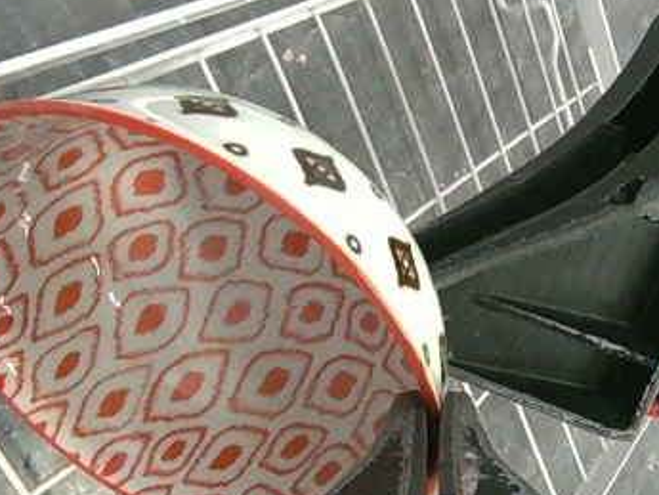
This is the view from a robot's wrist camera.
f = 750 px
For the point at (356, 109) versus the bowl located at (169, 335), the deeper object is the point at (356, 109).
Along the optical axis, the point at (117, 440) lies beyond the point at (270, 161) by 63 millimeters.
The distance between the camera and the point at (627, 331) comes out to 186 millimeters.
